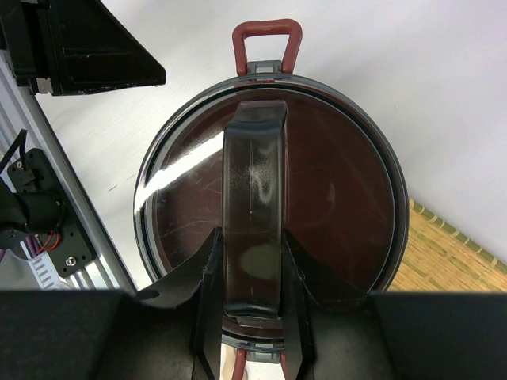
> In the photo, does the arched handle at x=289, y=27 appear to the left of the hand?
No
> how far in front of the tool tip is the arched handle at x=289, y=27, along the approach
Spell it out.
Four inches
